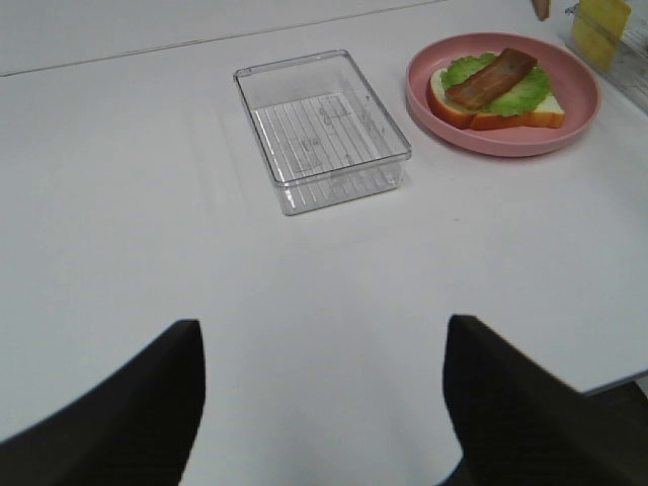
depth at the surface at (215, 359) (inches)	15.0
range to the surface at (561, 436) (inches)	2.8
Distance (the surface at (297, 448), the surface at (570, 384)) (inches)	7.9
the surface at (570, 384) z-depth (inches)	14.4
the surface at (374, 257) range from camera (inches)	17.4
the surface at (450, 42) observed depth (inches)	24.5
